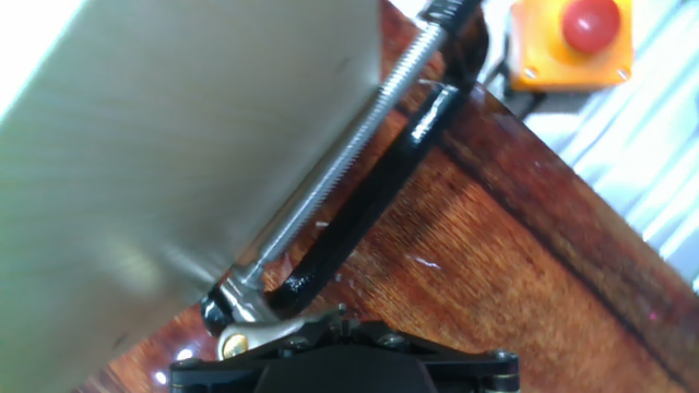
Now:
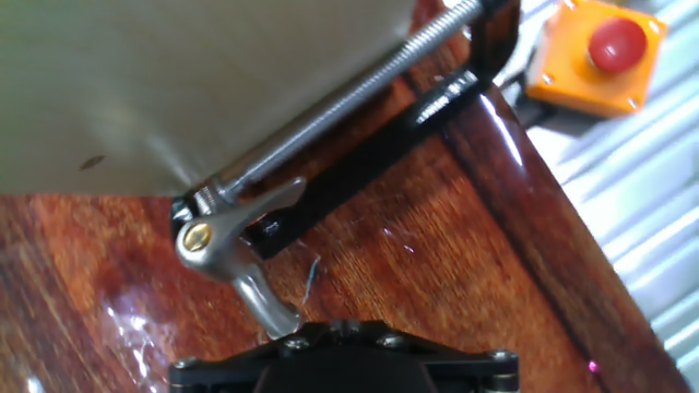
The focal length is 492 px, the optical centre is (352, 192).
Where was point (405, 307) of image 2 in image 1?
[448, 325]
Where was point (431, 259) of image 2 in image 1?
[462, 272]
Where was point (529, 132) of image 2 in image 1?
[526, 121]
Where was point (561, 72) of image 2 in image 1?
[542, 62]
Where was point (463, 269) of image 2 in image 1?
[496, 274]
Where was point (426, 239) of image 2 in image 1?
[452, 254]
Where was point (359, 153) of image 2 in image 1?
[365, 191]
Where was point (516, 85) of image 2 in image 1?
[499, 77]
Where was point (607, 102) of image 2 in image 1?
[596, 78]
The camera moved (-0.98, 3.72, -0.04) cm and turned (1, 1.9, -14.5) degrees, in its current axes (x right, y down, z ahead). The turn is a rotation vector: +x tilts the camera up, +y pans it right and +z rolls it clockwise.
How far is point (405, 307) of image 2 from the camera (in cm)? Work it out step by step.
Same point in image 1: (448, 325)
Lens distortion: small
Corrected for the turn = (448, 325) rotated by (-1, -1.9, 14.5) degrees = (394, 351)
Parallax in y = 351 - 307 = 44 px
Pixels from centre = 351 - 192 = 159 px
Depth = (focal length * move down - pixels from centre * move ahead) / parallax = (492 * 3.72 - 159 * (-0.04)) / 44 = (1830.24 - (-6.36)) / 44 = 1836.6 / 44 = 41.7 cm
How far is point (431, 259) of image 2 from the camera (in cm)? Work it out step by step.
Same point in image 1: (462, 272)
Lens distortion: small
Corrected for the turn = (462, 272) rotated by (-1, -1.9, 14.5) degrees = (421, 303)
Parallax in y = 303 - 259 = 44 px
Pixels from centre = 303 - 192 = 111 px
Depth = (focal length * move down - pixels from centre * move ahead) / parallax = (492 * 3.72 - 111 * (-0.04)) / 44 = (1830.24 - (-4.44)) / 44 = 1834.68 / 44 = 41.7 cm
